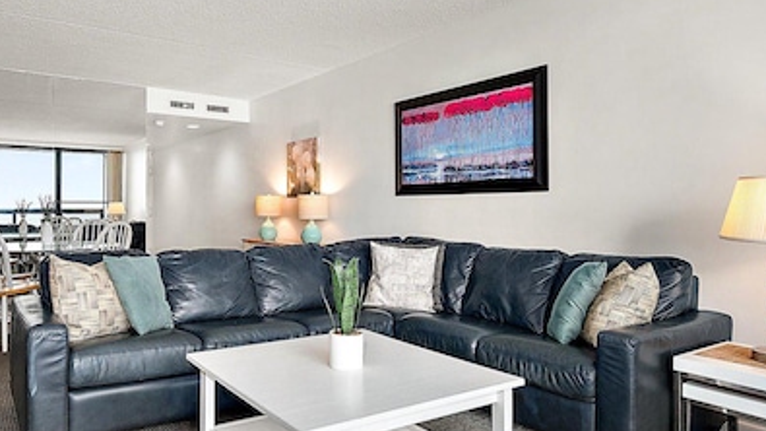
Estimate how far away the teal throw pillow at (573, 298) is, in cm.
274.0
